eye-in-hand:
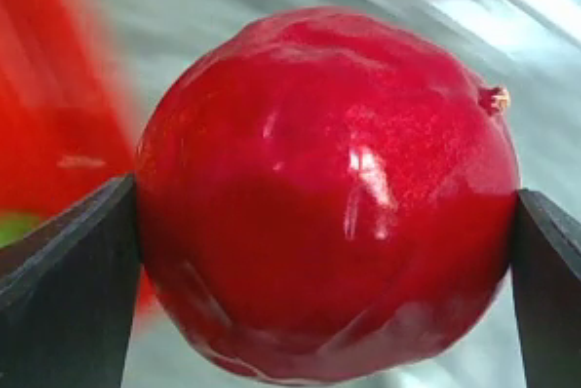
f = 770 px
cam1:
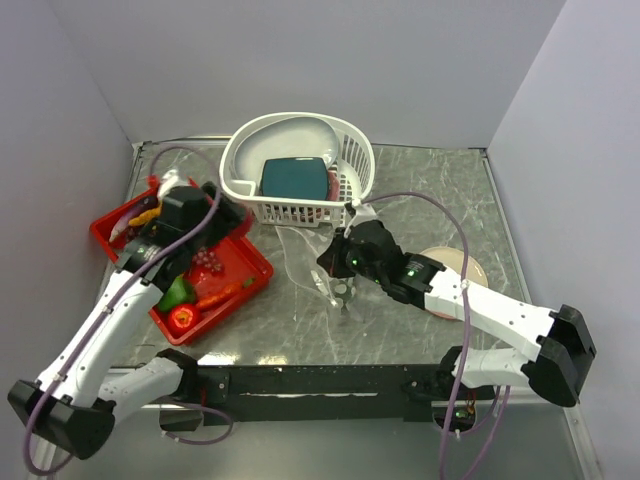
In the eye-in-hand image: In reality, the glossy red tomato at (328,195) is 2.6 inches wide.
